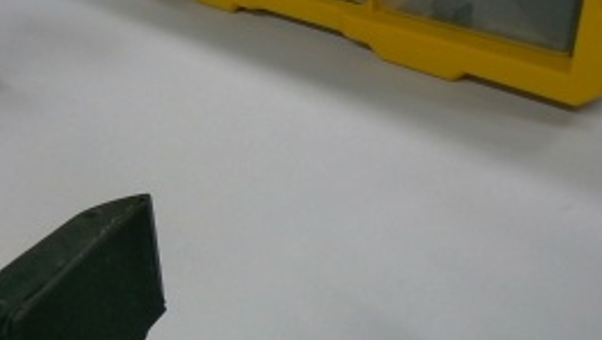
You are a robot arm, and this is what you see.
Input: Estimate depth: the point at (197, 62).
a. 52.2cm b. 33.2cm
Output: b
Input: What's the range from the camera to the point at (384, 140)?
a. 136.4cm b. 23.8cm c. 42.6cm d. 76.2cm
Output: b
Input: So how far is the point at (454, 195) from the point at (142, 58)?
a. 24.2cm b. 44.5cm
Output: a
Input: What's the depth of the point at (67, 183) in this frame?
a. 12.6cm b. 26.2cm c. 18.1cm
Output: b
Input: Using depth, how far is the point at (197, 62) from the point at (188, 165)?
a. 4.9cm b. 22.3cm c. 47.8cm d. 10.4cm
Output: d
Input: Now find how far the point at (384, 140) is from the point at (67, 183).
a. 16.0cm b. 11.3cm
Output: a
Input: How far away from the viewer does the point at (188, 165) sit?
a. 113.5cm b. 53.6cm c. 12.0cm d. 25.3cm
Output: d
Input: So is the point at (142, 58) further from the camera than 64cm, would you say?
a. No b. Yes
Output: a
